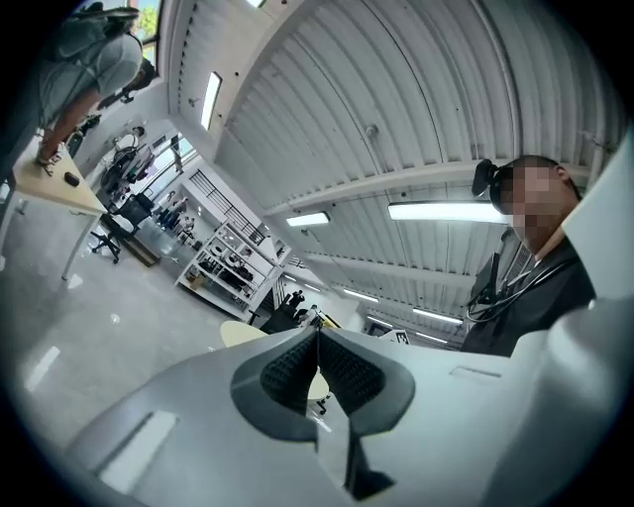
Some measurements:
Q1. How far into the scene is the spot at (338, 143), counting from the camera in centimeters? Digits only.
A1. 154

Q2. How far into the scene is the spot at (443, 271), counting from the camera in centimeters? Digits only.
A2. 217

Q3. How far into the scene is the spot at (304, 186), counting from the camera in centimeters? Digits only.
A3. 254

